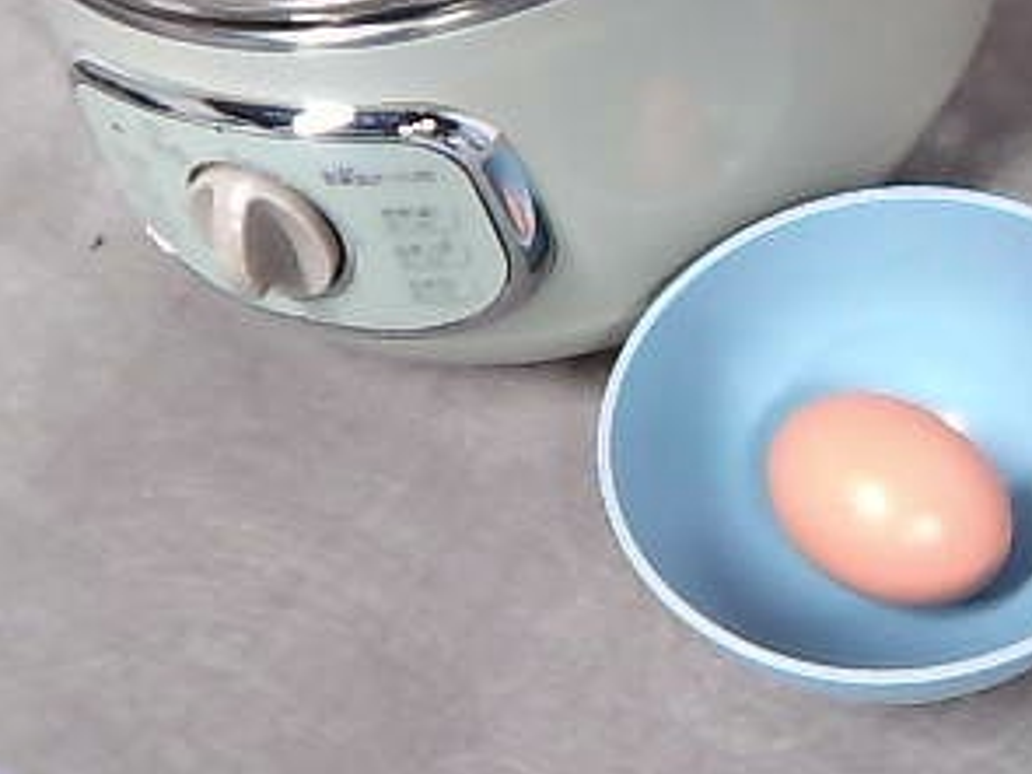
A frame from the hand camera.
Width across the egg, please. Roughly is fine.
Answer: 58 mm.
